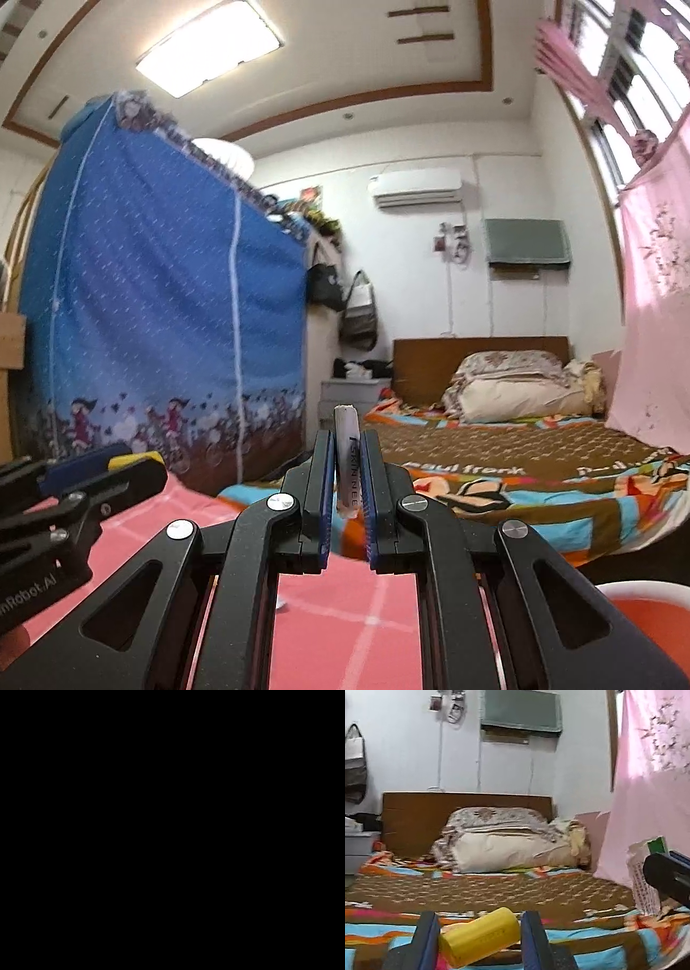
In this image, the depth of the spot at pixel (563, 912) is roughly 1.12 metres.
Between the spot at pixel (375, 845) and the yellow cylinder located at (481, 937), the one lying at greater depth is the spot at pixel (375, 845).
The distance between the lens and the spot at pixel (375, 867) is 1.73 metres.
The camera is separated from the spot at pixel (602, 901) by 1.26 metres.
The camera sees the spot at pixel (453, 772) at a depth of 2.57 metres.
